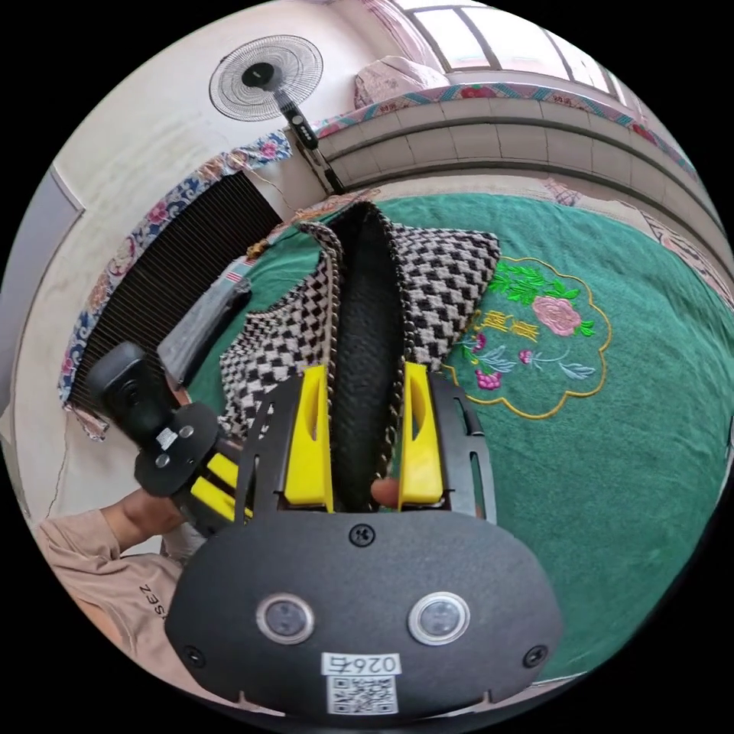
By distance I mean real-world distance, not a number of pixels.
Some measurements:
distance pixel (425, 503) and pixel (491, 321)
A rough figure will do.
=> 10in
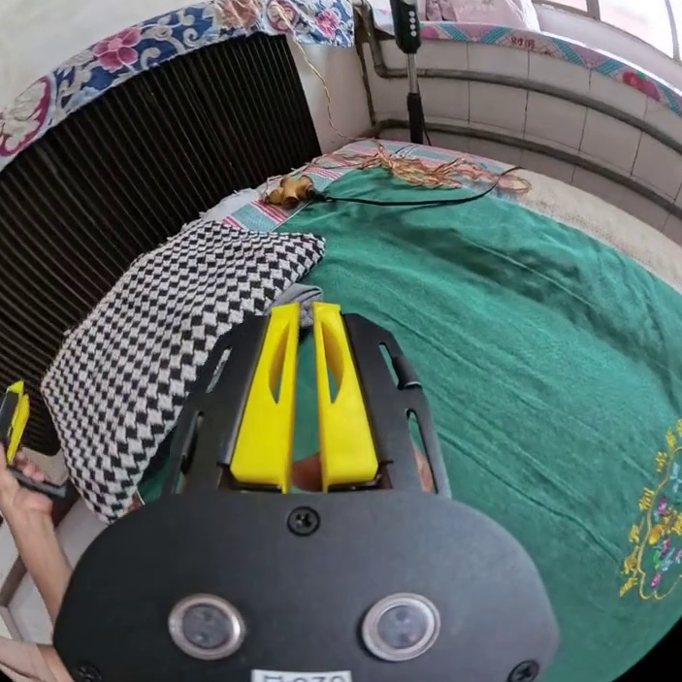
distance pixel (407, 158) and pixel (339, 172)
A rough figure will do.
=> 8in
